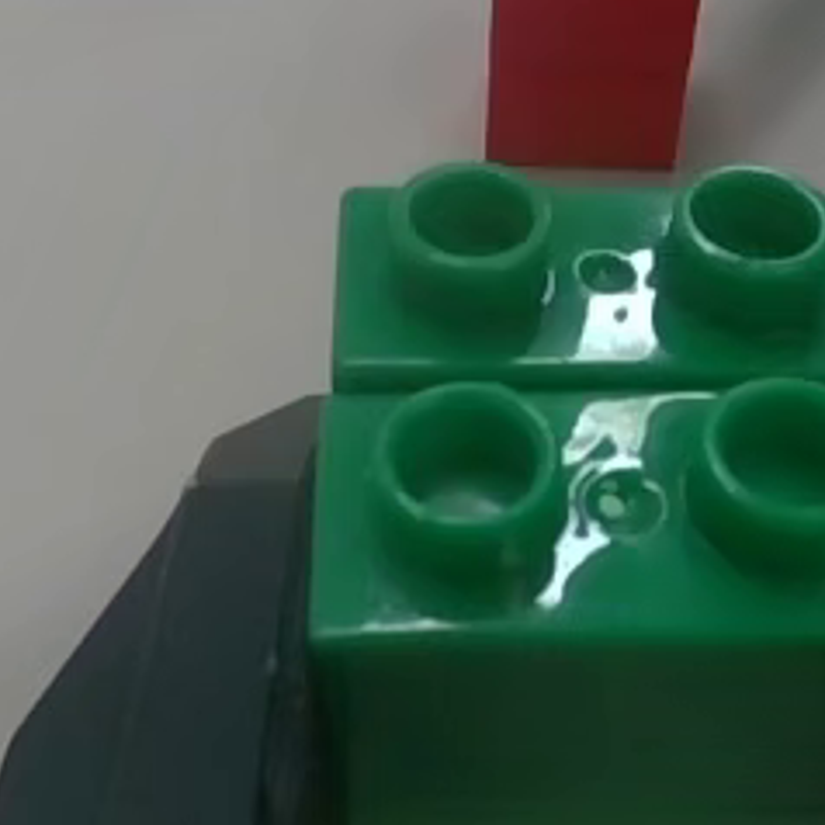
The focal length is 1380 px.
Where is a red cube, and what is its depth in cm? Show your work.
Location: (591, 5)
Endpoints: (493, 8), (697, 18)
Size in pixels = sqrt((697 - 493)^2 + (18 - 8)^2) = 204 px
Actual size: about 3.1 cm
Distance from the camera = focal length * actual size / size in pixels = 1380 * 3.1 / 204 = 21.0 cm
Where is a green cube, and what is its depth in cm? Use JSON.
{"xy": [604, 639], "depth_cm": 6.7}
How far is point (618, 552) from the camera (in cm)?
7.0
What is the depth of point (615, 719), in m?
0.072
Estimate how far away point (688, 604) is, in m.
0.068
